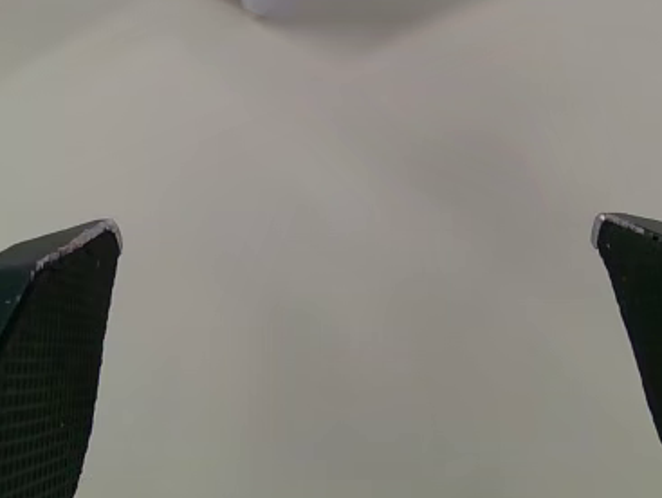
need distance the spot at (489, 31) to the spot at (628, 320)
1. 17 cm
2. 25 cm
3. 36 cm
1
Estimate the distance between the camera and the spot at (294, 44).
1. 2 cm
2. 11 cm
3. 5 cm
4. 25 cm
4
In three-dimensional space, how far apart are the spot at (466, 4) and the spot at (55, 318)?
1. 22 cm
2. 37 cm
1
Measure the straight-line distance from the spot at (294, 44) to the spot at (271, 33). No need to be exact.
1 cm
